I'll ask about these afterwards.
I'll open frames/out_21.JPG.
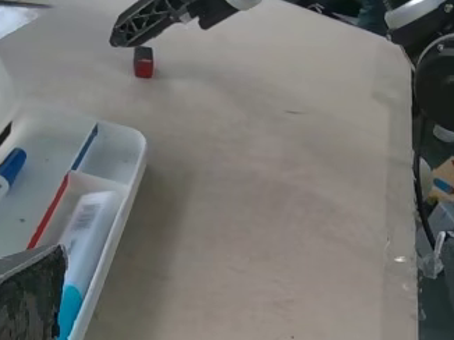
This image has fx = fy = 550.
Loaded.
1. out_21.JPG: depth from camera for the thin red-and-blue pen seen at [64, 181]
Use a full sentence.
Measured from the camera, the thin red-and-blue pen seen at [64, 181] is 29.9 centimetres away.
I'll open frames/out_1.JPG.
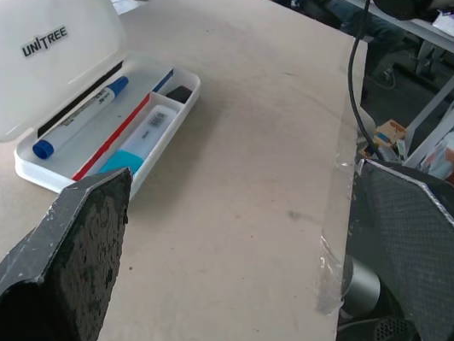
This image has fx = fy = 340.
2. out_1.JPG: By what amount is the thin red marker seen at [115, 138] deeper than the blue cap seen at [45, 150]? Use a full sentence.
The thin red marker seen at [115, 138] is farther from the camera than the blue cap seen at [45, 150] by 3.7 centimetres.
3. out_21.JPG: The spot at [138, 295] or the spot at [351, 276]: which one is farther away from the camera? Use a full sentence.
For the spot at [138, 295] versus the spot at [351, 276], the deeper object is the spot at [351, 276].
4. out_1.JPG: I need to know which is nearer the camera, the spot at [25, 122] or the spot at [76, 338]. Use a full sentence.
From the camera's viewpoint, the closer of the spot at [25, 122] and the spot at [76, 338] is the spot at [76, 338].
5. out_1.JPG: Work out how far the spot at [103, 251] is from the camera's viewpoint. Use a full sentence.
From the lens, the spot at [103, 251] is about 7.9 centimetres away.
